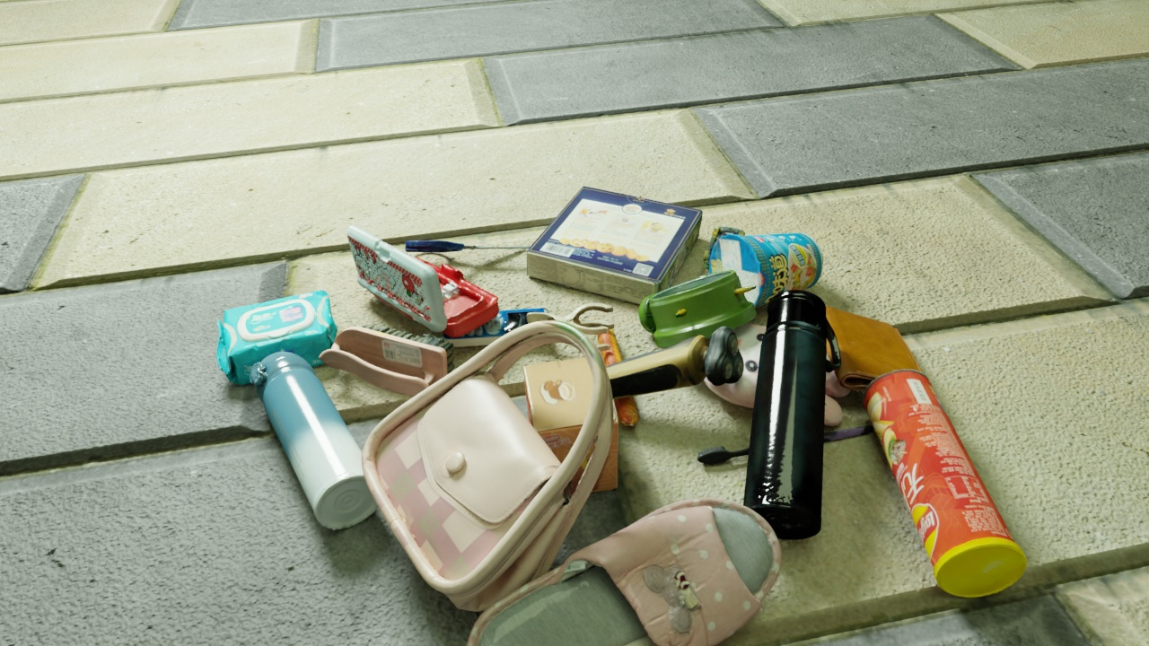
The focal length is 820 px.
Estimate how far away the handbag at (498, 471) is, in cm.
70.1
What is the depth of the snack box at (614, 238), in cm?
108.4
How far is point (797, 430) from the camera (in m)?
0.75
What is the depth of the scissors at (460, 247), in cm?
108.2
